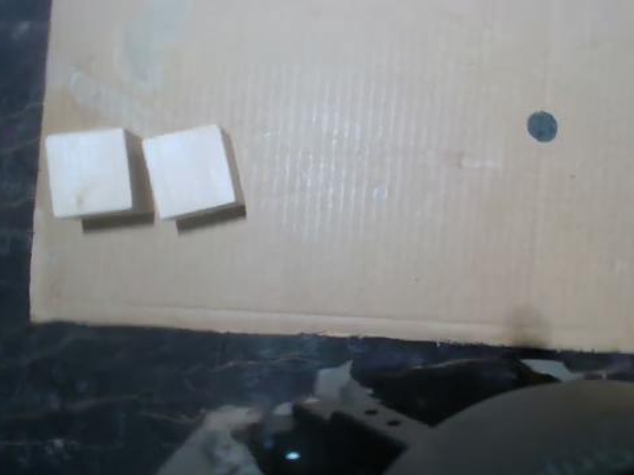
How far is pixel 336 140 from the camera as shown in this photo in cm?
42.3

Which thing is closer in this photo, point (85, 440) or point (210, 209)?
point (210, 209)

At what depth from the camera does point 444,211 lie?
42.2cm

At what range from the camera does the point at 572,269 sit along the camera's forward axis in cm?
42.1

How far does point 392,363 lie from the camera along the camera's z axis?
0.42 m

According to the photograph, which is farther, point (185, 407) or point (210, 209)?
point (185, 407)

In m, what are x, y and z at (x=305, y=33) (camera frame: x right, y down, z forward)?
(-0.008, -0.145, 0.426)

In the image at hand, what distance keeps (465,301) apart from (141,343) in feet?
0.75

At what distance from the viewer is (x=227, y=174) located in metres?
0.39

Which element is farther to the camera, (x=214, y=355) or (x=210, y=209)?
(x=214, y=355)

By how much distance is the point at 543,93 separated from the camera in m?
0.42

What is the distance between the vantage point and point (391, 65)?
0.42 meters

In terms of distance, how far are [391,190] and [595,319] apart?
0.17m

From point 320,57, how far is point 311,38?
15 mm

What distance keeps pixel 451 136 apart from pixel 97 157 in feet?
0.78

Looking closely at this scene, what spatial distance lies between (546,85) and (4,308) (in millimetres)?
413

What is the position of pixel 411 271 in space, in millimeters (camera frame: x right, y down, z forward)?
(67, 24, 421)

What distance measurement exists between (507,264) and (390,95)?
14.6 centimetres

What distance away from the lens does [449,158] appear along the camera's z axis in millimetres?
422

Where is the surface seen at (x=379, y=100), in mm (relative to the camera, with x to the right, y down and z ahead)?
(45, -97, 424)

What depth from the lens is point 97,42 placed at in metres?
0.43
